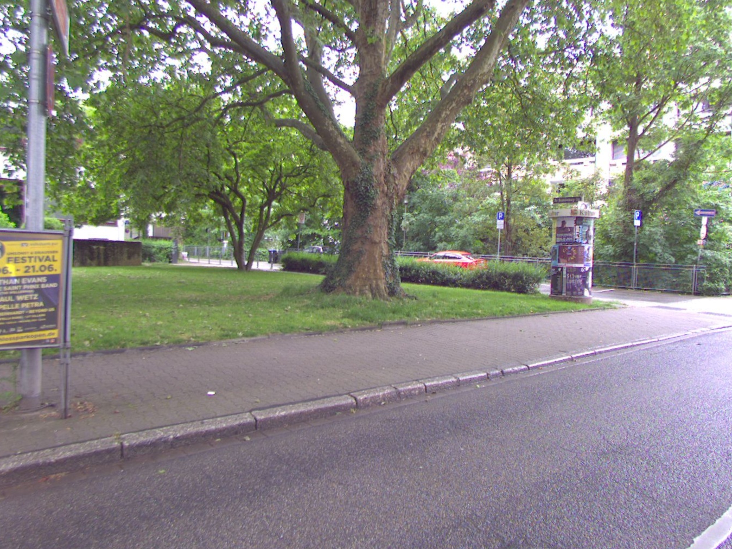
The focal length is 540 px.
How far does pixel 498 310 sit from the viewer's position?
1247cm

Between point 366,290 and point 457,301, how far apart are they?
7.95 ft

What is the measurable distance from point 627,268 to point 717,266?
142 inches

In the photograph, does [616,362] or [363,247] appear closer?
[616,362]

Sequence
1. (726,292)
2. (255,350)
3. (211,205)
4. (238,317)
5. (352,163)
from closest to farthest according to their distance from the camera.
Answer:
(255,350), (238,317), (352,163), (726,292), (211,205)

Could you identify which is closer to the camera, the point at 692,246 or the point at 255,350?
the point at 255,350

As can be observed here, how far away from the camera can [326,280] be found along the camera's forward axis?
40.6 feet

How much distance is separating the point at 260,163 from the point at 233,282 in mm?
8831

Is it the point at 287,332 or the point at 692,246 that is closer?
the point at 287,332

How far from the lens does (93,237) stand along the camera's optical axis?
100 ft

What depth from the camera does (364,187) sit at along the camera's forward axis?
12.0m

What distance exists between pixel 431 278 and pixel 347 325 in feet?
46.5

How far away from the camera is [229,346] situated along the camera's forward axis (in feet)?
24.8

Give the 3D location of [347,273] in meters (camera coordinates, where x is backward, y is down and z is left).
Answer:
(-12.22, -0.02, 0.44)

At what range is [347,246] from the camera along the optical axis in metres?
12.3

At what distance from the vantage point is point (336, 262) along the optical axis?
495 inches

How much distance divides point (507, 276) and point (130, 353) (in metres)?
16.8

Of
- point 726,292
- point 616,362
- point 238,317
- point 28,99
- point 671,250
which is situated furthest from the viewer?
point 671,250

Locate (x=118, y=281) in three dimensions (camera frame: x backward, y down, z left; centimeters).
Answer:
(-1534, 20, 715)

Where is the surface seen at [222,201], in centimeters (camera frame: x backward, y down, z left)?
(-2511, -331, 677)

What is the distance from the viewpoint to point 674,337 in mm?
11028

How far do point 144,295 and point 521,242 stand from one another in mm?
29020

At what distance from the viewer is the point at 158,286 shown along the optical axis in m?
14.8
